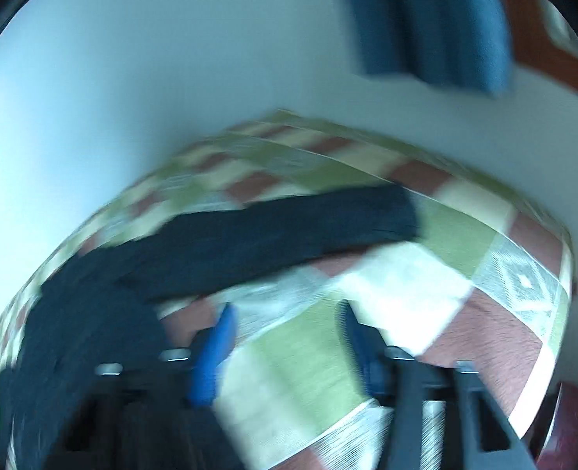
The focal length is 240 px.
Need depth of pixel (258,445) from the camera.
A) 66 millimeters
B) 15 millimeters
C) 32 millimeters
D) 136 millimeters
D
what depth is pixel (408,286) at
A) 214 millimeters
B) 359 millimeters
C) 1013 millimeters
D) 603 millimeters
A
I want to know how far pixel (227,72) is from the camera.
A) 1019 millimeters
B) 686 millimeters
B
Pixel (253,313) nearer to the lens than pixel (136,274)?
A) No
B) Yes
B
